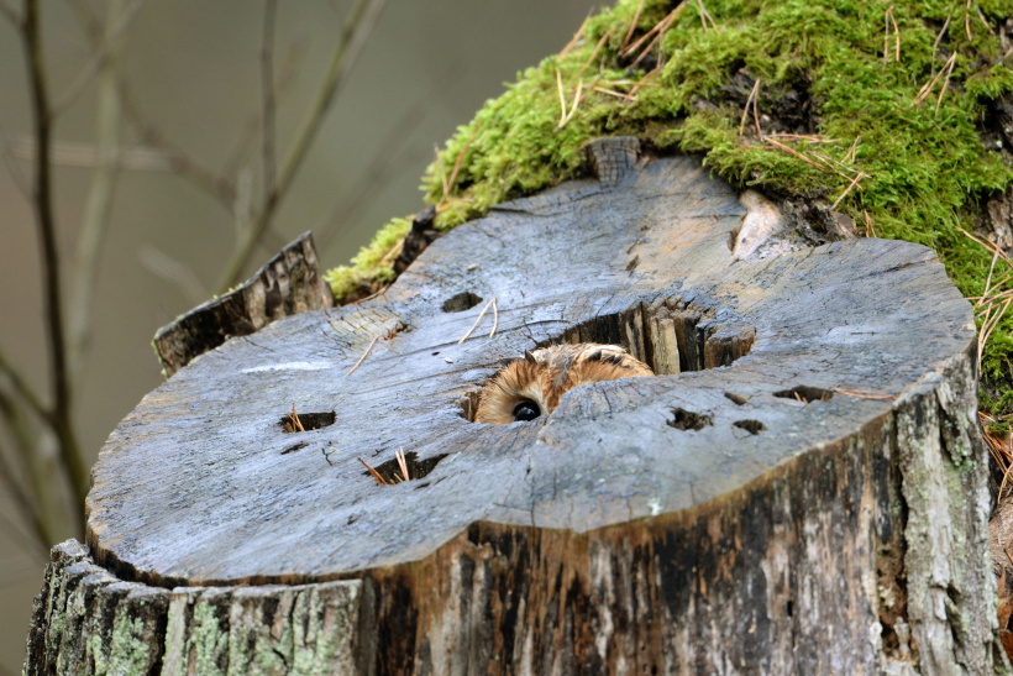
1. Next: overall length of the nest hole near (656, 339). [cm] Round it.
18 centimetres
